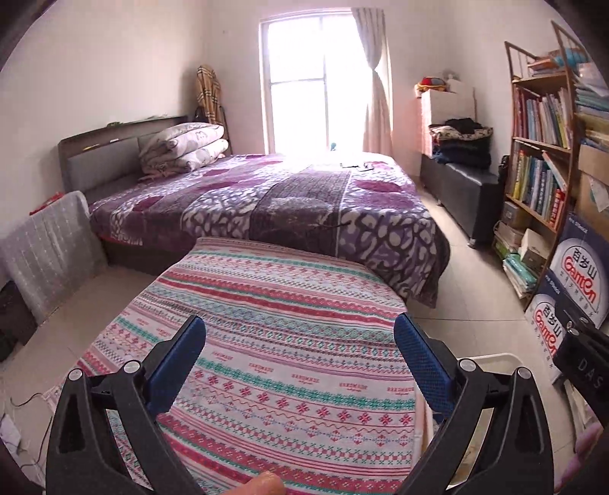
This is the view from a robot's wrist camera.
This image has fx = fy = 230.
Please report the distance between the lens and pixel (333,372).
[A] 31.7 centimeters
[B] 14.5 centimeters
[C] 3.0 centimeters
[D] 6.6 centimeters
[A]
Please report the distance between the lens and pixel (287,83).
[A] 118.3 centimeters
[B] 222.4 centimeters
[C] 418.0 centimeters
[B]
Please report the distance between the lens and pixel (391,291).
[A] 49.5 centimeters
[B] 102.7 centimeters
[A]
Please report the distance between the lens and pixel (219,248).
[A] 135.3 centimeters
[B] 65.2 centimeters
[B]
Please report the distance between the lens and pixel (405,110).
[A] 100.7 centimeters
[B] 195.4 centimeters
[B]
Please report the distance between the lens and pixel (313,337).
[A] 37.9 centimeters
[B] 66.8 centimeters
[A]
